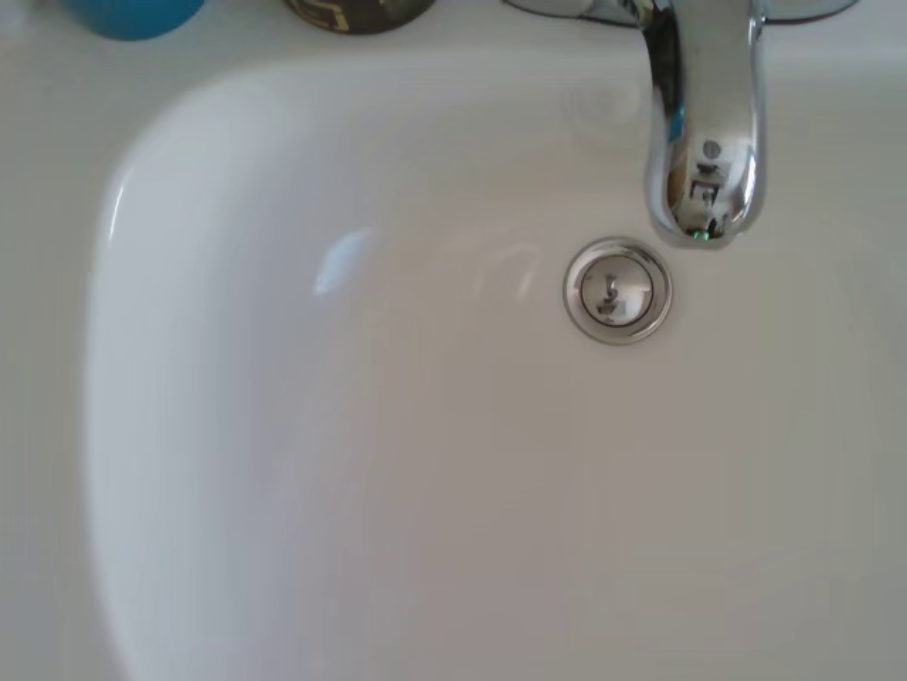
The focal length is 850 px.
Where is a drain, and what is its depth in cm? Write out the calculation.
Pixel: (618, 291)
Opposite edges: (580, 253), (655, 328)
Span in pixels = sqrt((655 - 580)^2 + (328 - 253)^2) = 106 px
Physical span ≈ 5.4 cm
Depth = focal length * physical span / span in pixels = 850 * 5.4 / 106 = 43.3 cm
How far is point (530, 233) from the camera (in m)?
0.435
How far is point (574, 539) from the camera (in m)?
0.425
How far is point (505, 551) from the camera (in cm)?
42.5
